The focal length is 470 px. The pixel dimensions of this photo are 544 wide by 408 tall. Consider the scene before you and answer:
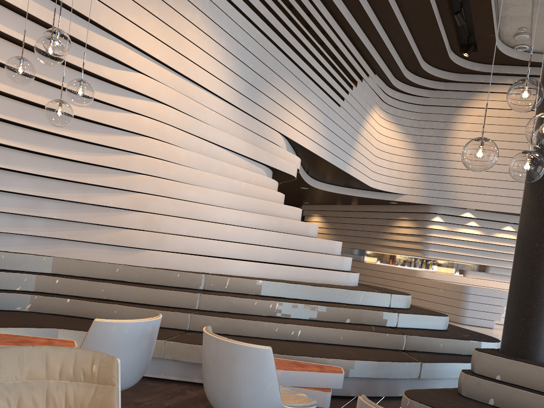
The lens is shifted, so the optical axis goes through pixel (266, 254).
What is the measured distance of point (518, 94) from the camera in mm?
2332

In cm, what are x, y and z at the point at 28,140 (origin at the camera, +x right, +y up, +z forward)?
(-197, 95, 388)

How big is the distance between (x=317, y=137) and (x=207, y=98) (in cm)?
308

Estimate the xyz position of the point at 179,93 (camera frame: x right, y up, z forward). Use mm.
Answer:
(-885, 1633, 4752)

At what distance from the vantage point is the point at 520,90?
7.61 feet

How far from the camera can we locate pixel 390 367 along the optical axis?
14.2 ft

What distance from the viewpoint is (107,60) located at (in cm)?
403

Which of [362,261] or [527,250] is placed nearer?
[527,250]

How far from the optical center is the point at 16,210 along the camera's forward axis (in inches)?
162

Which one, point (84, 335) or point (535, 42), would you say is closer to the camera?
point (84, 335)

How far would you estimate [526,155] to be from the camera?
2.37 meters

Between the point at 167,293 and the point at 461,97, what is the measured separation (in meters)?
9.40

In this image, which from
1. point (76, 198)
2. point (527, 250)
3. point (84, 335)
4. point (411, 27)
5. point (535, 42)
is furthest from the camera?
point (535, 42)

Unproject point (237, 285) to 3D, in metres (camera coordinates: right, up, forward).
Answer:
(-0.30, -0.32, 4.82)

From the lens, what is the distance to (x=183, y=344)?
399cm

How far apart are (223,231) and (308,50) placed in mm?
3832

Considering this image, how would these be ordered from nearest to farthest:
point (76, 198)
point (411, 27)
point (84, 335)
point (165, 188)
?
point (84, 335) < point (76, 198) < point (165, 188) < point (411, 27)

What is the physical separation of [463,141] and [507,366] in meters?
8.83

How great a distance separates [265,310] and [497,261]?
9.13 metres

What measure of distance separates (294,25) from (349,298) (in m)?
4.22

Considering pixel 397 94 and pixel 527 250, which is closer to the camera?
pixel 527 250

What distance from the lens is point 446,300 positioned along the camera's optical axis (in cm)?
1131

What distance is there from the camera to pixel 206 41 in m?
5.02
